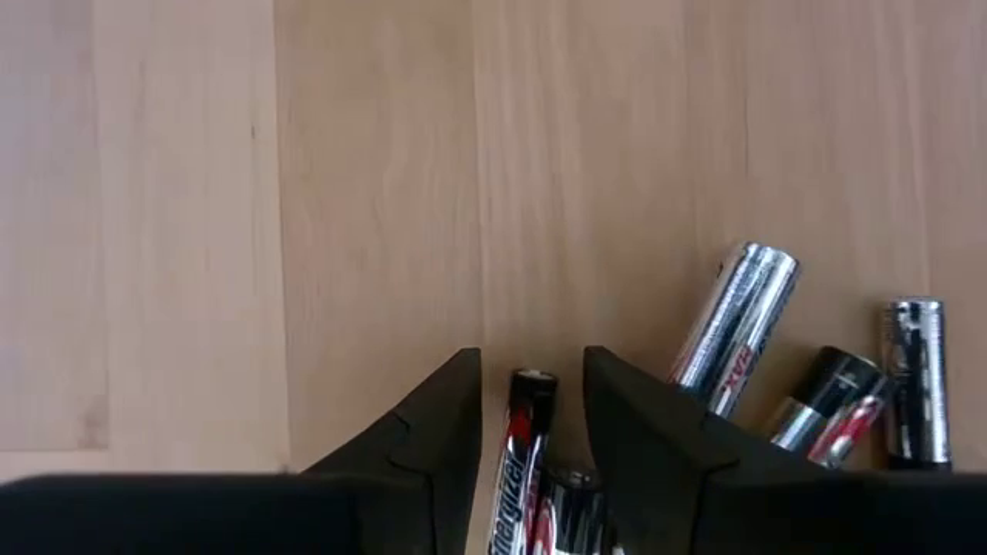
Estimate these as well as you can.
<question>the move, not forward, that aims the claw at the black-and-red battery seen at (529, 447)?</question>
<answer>It needs 0.1 inches left and 0.4 inches down.</answer>
